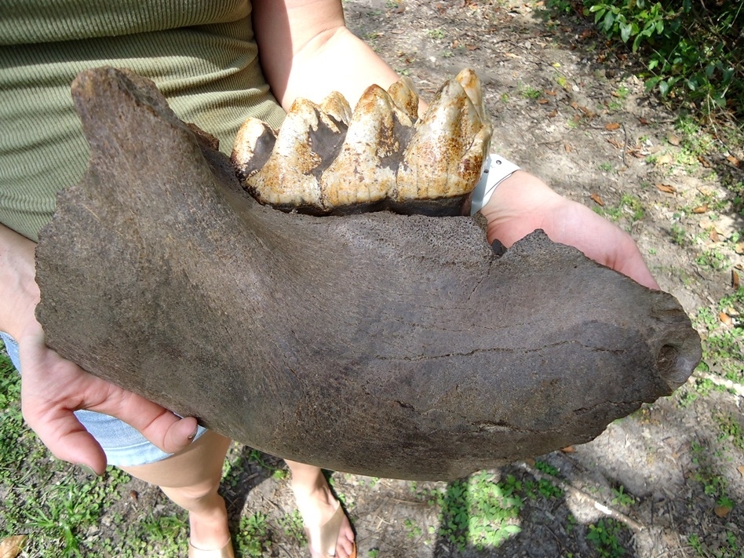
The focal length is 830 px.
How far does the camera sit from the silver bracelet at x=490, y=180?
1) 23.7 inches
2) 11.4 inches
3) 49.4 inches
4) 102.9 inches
1)
